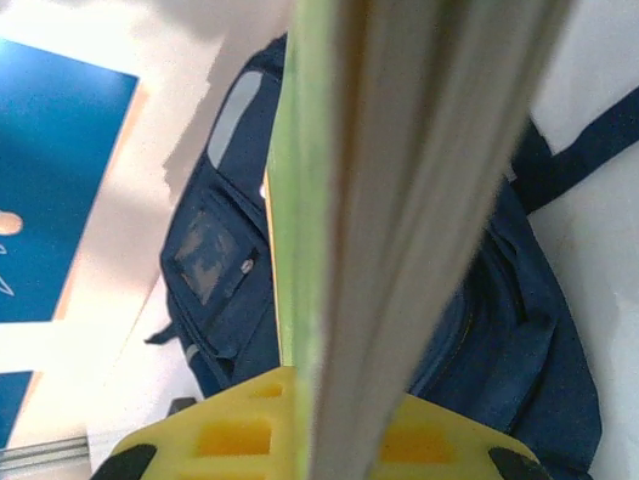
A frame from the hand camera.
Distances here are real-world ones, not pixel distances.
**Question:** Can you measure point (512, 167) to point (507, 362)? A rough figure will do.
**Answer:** 12 centimetres.

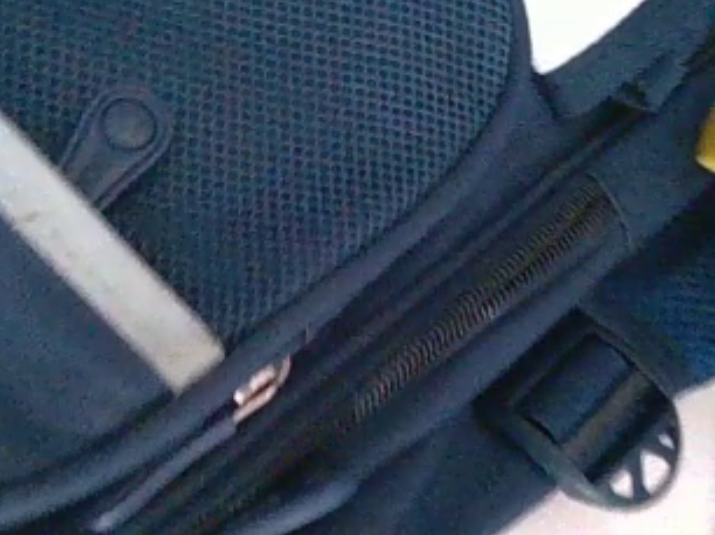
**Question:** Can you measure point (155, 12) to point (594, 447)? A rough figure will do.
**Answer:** 12 centimetres.

